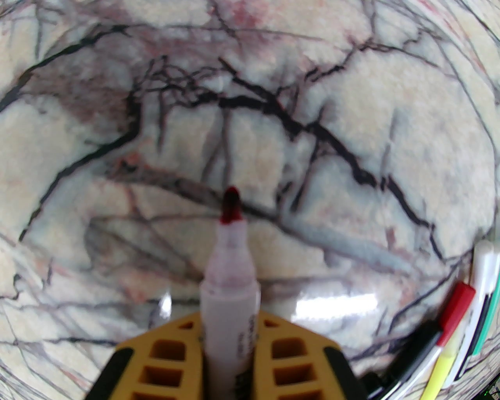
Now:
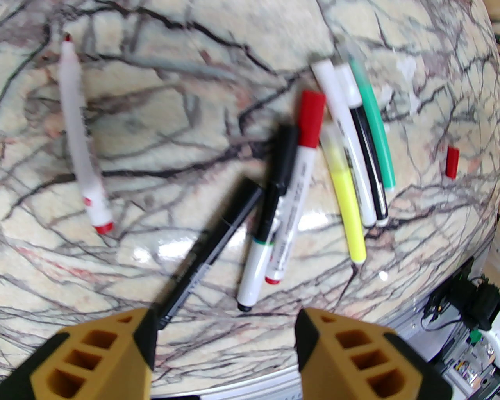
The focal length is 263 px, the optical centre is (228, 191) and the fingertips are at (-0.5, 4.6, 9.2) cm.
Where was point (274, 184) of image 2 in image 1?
[393, 379]
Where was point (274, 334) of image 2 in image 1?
out of view
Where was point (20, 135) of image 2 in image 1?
[79, 272]
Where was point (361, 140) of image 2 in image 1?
[477, 325]
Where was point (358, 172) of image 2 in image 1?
[461, 352]
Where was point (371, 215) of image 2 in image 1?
[450, 382]
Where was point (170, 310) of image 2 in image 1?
out of view
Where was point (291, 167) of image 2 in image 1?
[417, 366]
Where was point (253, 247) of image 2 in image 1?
out of view
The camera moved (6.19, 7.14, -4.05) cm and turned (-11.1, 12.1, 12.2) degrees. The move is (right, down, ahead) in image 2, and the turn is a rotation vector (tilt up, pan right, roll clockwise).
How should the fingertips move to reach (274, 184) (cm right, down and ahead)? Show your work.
Match in image 1: (393, 379)
Lens distortion: too large to triangulate
Depth by eye ≈ 16.6 cm
Right of the camera = (x − centre x) × depth / focal length = (274 − 228) × 16.6 / 263 = 2.9 cm
Down from the camera = (y − centre y) × depth / focal length = (184 − 191) × 16.6 / 263 = -0.4 cm
From the fingertips = (right, down, depth) − fingertips = (2.9, -0.4, 16.6) − (-0.5, 4.6, 9.2) = (3.4, -5.0, 7.4) cm
Between the fingers? no
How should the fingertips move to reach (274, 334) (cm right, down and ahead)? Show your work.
Match in image 1: out of view, so can't triangulate
Depth by eye ≈ 23.0 cm
Right of the camera ≈ 4.6 cm
Down from the camera ≈ 14.3 cm
From the fingertips = (right, down, depth) − fingertips = (4.6, 14.3, 23.0) − (-0.5, 4.6, 9.2) = (5.1, 9.7, 13.8) cm
Between the fingers? no
